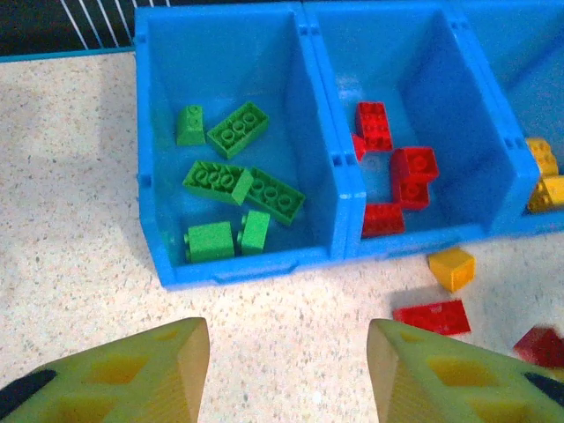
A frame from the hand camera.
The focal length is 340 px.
(1) Which way, right or left in the image, would the green lego seen at column 245, row 123 be shoved if the yellow lego seen at column 453, row 266 were pushed straight into it?
A: left
B: right
Solution: A
(2) Someone who gets it right says the red lego seen at column 439, row 317 is on which side of the gripper in the camera view, right or left?
A: right
B: left
Solution: A
(3) If the gripper and the yellow lego seen at column 453, row 266 were listed in the camera's left-to-right order, would the yellow lego seen at column 453, row 266 come last?
A: yes
B: no
Solution: A
(4) Suppose the image is rotated so its left edge becomes the top edge. Would the red lego seen at column 439, row 317 be above or below the green brick seen at column 269, row 194?
A: below
B: above
Solution: A
